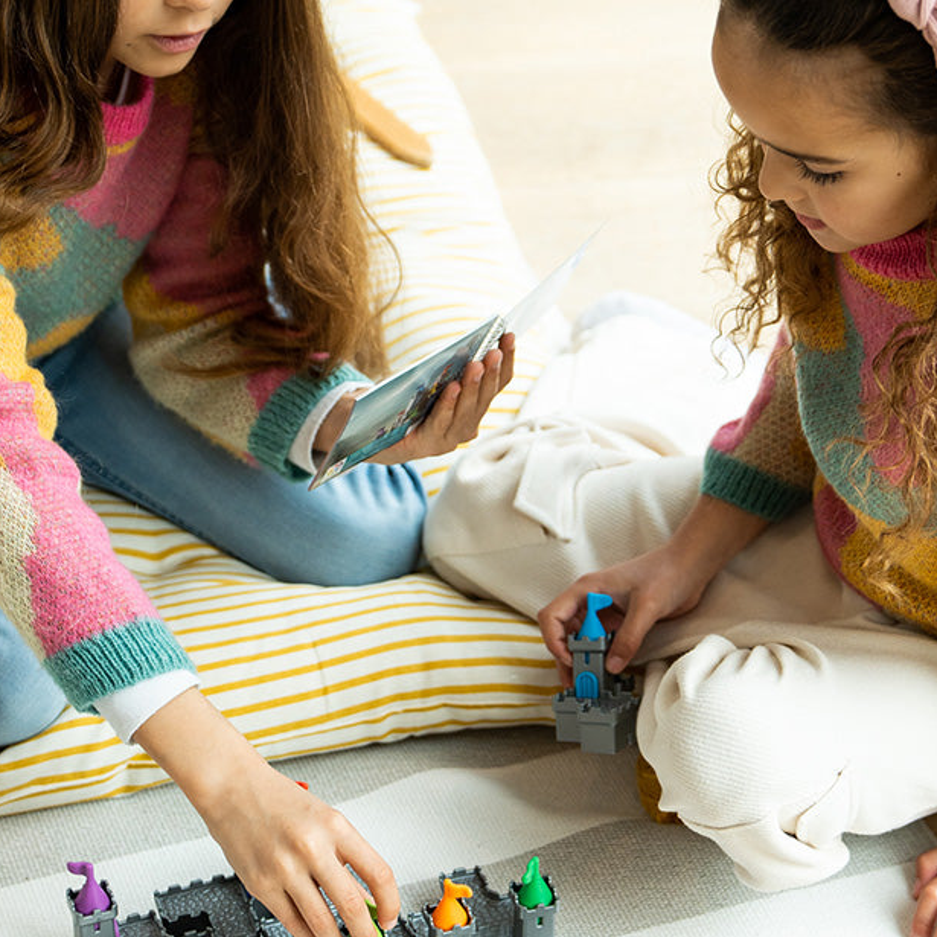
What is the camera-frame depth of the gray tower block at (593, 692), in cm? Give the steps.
Edges: (609, 596), (587, 752)
Real size parallel to the image plane ≈ 10.3 cm
Apparent size = √((609 - 587)² + (752 - 596)²) = 158 px
Focal length ≈ 1950 px
Depth = focal length · real size / apparent size = 1950 · 10.3 / 158 = 127.1 cm
